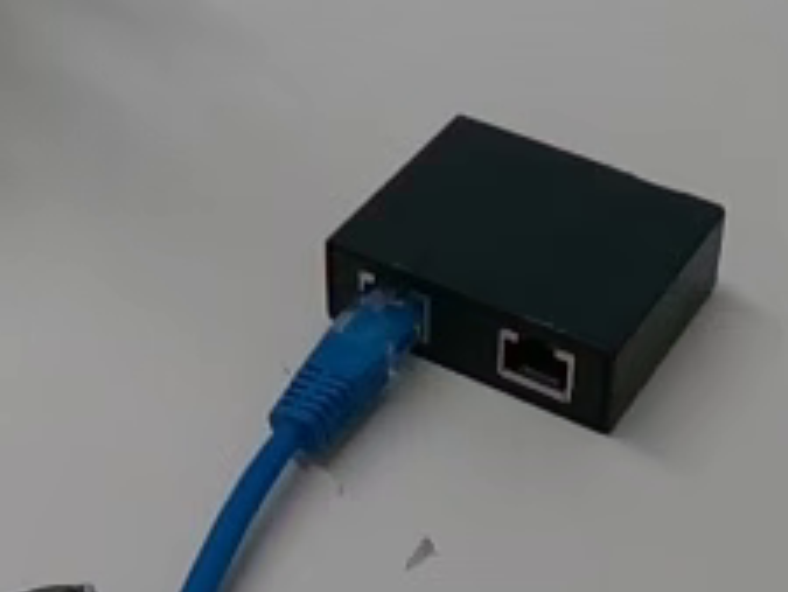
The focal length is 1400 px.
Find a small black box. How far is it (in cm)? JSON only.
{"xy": [562, 271], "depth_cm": 21.6}
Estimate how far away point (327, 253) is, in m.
0.224
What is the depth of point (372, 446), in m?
0.214
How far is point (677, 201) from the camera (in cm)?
22.8
